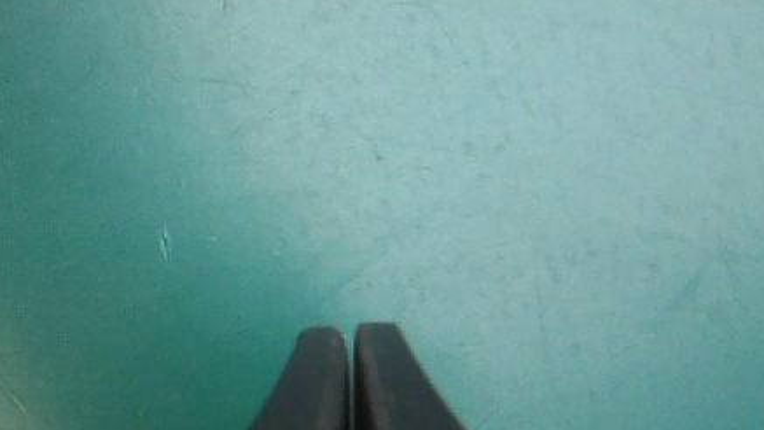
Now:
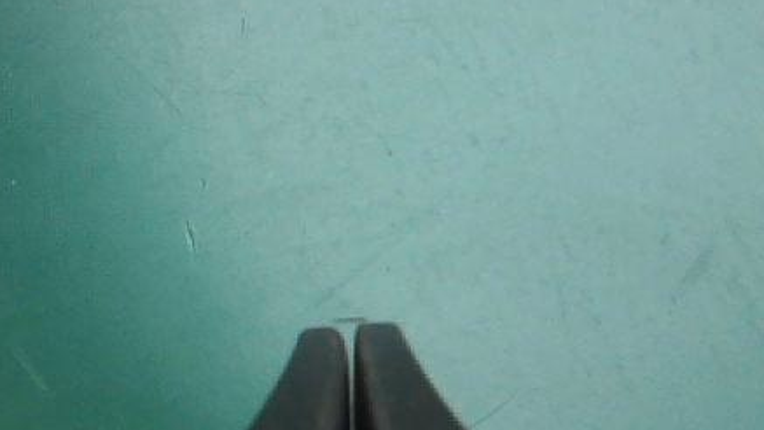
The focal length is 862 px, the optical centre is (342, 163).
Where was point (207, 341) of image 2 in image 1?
[181, 355]
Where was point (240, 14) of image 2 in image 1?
out of view
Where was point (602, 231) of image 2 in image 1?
[592, 254]
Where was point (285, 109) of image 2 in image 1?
[269, 102]
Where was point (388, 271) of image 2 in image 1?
[371, 288]
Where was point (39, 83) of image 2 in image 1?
out of view
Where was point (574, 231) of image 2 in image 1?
[564, 253]
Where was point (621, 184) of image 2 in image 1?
[618, 203]
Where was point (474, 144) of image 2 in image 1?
[469, 152]
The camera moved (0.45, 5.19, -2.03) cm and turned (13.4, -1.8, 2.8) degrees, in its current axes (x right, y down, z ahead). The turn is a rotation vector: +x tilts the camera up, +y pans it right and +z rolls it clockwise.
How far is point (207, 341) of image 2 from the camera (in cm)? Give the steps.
Match in image 1: (181, 355)
Lens distortion: small
With the camera's turn undone = (181, 355) rotated by (-13.4, 1.8, -2.8) degrees = (212, 589)
Shift in y = 589 − 341 = 248 px
Pixels from centre = 589 − 163 = 426 px
Depth = (focal length × move down − pixels from centre × move ahead) ÷ shift = (862 × 5.19 − 426 × (-2.03)) ÷ 248 = (4473.78 − (-864.78)) ÷ 248 = 5338.56 ÷ 248 = 21.5 cm
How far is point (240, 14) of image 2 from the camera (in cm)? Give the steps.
Match in image 1: out of view, so can't triangulate
Estimated depth ≈ 24.9 cm
